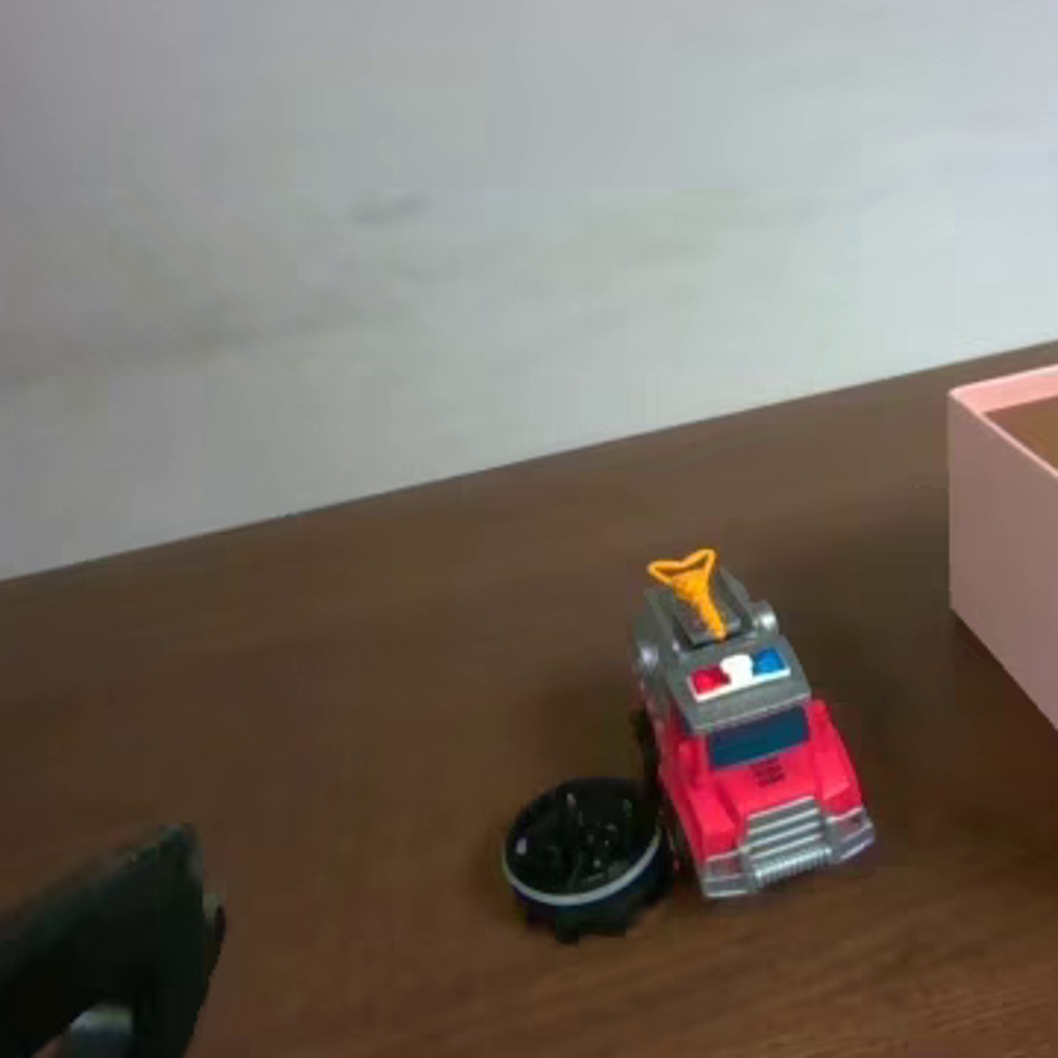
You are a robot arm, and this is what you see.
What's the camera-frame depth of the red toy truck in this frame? 28.5 cm
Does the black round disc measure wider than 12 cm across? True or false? False
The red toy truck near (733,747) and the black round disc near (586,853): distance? 6.2 cm
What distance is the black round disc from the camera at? 30.3 cm
